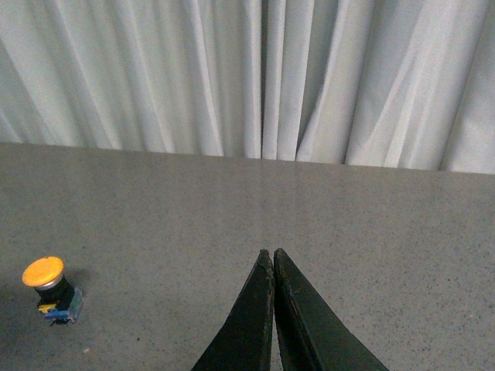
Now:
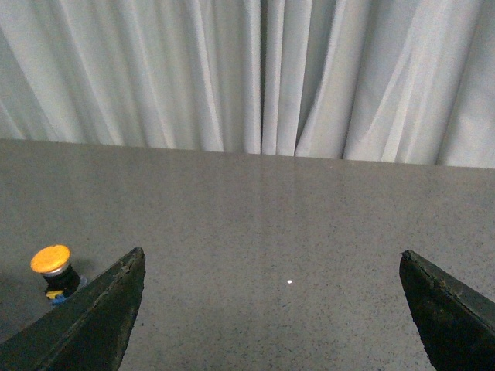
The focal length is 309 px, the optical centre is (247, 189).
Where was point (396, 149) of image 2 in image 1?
[399, 154]
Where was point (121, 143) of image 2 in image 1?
[120, 147]
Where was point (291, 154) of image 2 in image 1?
[292, 158]
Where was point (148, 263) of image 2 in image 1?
[144, 274]
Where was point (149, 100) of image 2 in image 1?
[148, 104]
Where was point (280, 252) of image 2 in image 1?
hidden
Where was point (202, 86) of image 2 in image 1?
[201, 90]
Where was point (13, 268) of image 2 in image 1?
[6, 278]
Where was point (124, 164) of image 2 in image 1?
[122, 168]
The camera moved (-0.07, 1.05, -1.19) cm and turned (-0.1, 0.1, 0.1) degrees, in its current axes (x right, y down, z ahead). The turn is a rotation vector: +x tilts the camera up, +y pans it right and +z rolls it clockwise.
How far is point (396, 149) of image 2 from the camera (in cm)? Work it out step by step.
Match in image 1: (399, 154)
Lens distortion: small
Corrected for the turn = (399, 154) rotated by (0.1, -0.1, -0.1) degrees = (398, 153)
Disparity in y = 153 − 149 = 4 px, too small to triangulate
Depth ≈ 62.9 cm
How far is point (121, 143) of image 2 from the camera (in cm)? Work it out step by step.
Match in image 1: (120, 147)
Lens distortion: small
Corrected for the turn = (120, 147) rotated by (0.1, -0.1, -0.1) degrees = (119, 147)
Disparity in y = 147 − 143 = 4 px, too small to triangulate
Depth ≈ 77.7 cm
